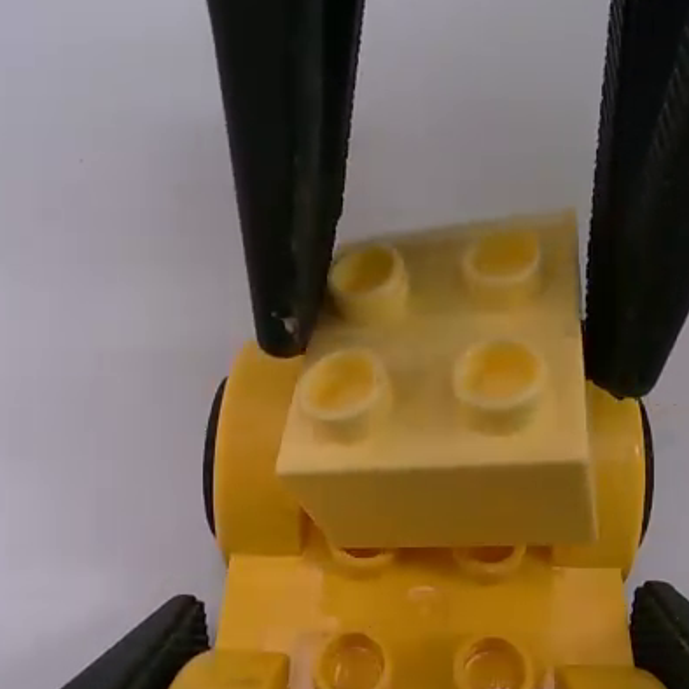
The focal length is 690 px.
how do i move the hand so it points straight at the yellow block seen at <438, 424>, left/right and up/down Right by 2 mm; up by 37 mm
